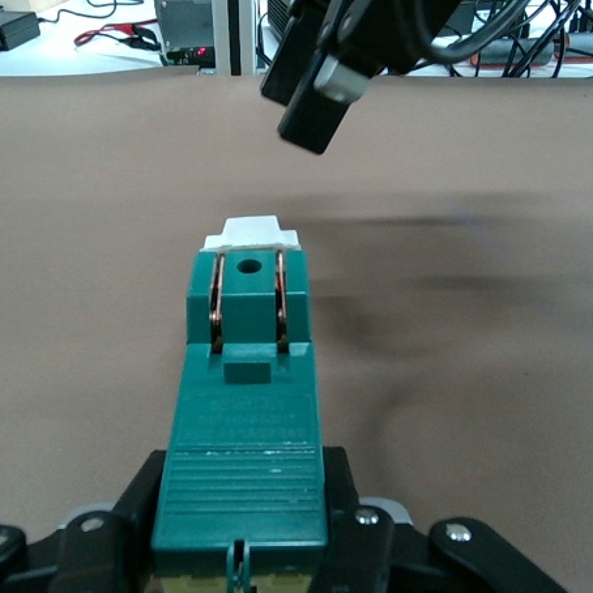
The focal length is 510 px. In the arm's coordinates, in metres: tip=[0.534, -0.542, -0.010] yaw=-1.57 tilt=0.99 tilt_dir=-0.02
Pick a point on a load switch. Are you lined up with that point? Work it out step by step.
Load switch: at (246, 397)
Going straight down, the gripper lands at: (247, 476)
Gap right in the picture ≈ 0.001 m
Gap up in the picture ≈ 0.006 m
Picture right, in the arm's axes = (cos(yaw), sin(yaw)) = (cos(-1.57), sin(-1.57)) = (0.001, -1.000)
Picture up, in the arm's axes = (-sin(yaw), cos(yaw)) = (1.000, 0.001)
Move = gap right · picture right + gap up · picture up = 0.001 · (0.001, -1.000) + 0.006 · (1.000, 0.001) = (0.006, -0.001) m
Target = tip + move = (0.534, -0.542) + (0.006, -0.001) = (0.540, -0.543) m
Distance to move = √(0.006² + (-0.001)²) = 0.006 m
Lined up (within 0.02 m)? 0.006 < 0.02, so yes
